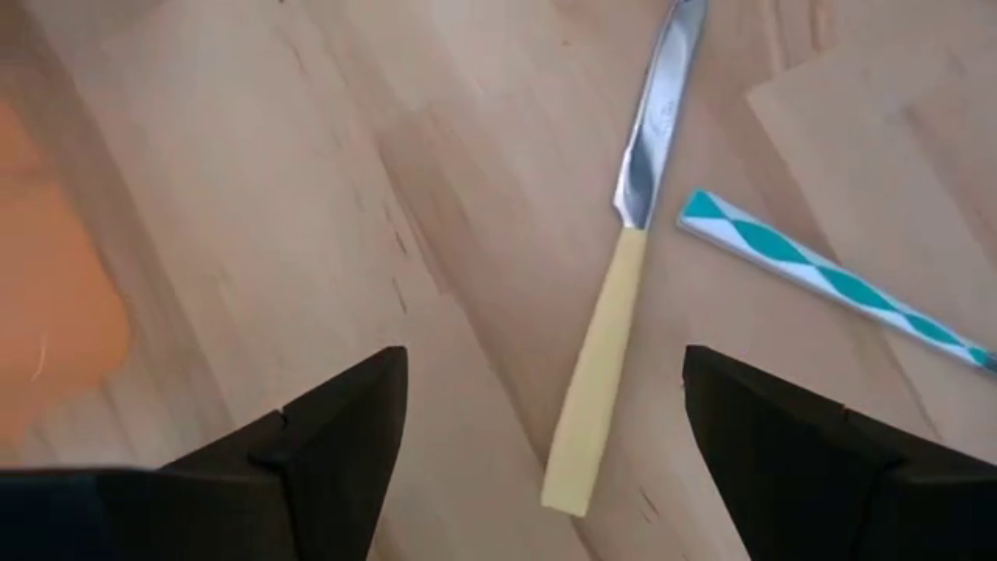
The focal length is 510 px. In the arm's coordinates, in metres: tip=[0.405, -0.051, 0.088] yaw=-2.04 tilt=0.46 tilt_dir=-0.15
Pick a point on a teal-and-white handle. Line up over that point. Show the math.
Teal-and-white handle: at (711, 217)
Spot straight below the gripper: (566, 353)
Gap right in the image ≈ 0.055 m
Gap up in the image ≈ 0.051 m
Image right, in the arm's axes = (cos(yaw), sin(yaw)) = (cos(-2.04), sin(-2.04)) = (-0.452, -0.892)
Image up, in the arm's axes = (-sin(yaw), cos(yaw)) = (0.892, -0.452)
Move = gap right × image right + gap up × image up = 0.055 × (-0.452, -0.892) + 0.051 × (0.892, -0.452) = (0.021, -0.072) m
Goal = tip + move = (0.405, -0.051) + (0.021, -0.072) = (0.426, -0.123) m
Length of the move = √(0.021² + (-0.072)²) = 0.075 m
Already lined up (within 0.02 m)? 0.075 ≥ 0.02, so no
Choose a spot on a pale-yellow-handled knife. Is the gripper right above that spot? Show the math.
Pale-yellow-handled knife: at (586, 413)
Spot straight below the gripper: (566, 353)
Gap right in the image ≈ 0.007 m
Gap up in the image ≈ -0.023 m
Image right, in the arm's axes = (cos(yaw), sin(yaw)) = (cos(-2.04), sin(-2.04)) = (-0.452, -0.892)
Image up, in the arm's axes = (-sin(yaw), cos(yaw)) = (0.892, -0.452)
Move = gap right × image right + gap up × image up = 0.007 × (-0.452, -0.892) + (-0.023) × (0.892, -0.452) = (-0.024, 0.004) m
Goal = tip + move = (0.405, -0.051) + (-0.024, 0.004) = (0.381, -0.047) m
Length of the move = √((-0.024)² + 0.004²) = 0.024 m
Lined up (within 0.02 m)? 0.024 ≥ 0.02, so no
